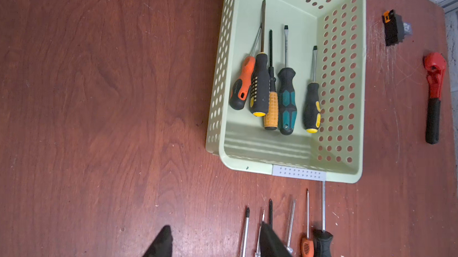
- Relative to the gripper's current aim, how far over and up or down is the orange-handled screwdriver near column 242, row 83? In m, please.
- 0.035 metres to the right, 0.015 metres up.
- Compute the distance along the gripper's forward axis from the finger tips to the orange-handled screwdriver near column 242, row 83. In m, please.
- 0.202 metres.
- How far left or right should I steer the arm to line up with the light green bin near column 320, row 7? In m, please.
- 0.190 metres to the right.
